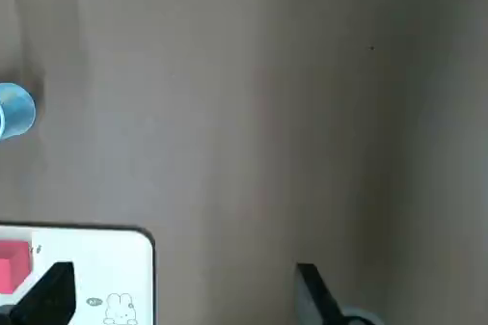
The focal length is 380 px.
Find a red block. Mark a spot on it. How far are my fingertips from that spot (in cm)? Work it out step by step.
Where the fingertips would meet: at (187, 269), depth ≈ 15.6 cm
Red block: at (0, 267), depth ≈ 55.9 cm
Forward = object depth - fingertip depth = 55.9 - 15.6 = 40.3 cm
Right of the fingertips ≈ -30.3 cm
Down from the fingertips ≈ 12.9 cm
Total distance = √(forward² + right² + down²) = √(40.3² + (-30.3)² + 12.9²) = 52.0 cm
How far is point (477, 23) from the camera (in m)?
0.544
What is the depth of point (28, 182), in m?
0.600
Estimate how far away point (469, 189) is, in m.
0.595
